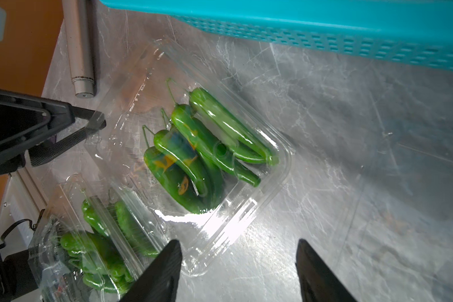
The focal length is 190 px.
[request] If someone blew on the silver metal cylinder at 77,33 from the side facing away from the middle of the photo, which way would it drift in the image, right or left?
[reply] Right
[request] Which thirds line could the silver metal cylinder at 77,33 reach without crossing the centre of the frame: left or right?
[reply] Left
